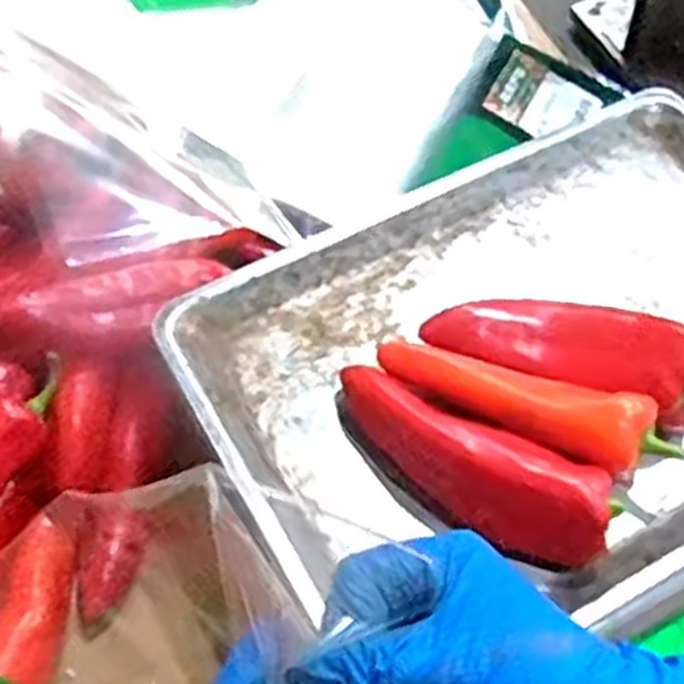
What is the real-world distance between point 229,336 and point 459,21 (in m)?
0.358

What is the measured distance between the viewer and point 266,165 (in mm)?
697

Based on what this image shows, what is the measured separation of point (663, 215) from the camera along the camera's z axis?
55.4cm

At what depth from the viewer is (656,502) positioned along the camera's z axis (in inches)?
17.86

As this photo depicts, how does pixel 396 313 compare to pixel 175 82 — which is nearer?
pixel 396 313

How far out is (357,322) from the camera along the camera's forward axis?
1.687 feet

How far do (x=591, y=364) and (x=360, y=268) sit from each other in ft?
0.457

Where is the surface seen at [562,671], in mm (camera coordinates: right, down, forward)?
(73, 109, 318)

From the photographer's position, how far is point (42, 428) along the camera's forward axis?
1.739 feet

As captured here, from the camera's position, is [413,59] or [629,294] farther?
[413,59]

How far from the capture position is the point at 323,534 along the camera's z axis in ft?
1.464

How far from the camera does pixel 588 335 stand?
1.529 ft

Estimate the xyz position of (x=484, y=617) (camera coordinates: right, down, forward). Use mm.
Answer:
(48, 94, 326)

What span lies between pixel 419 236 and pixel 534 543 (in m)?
0.189

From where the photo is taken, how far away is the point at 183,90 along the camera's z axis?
2.239 feet

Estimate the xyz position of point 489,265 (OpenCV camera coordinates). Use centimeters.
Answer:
(8.1, -4.2, 53.6)

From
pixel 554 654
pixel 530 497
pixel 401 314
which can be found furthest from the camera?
pixel 401 314

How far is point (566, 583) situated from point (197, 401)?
194 millimetres

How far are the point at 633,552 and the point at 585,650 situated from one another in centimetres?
11.2

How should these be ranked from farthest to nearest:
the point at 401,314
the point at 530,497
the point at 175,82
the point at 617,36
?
the point at 617,36, the point at 175,82, the point at 401,314, the point at 530,497

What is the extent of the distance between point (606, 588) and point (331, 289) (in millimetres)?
209

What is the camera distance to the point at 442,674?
0.314m

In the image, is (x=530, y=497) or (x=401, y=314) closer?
(x=530, y=497)
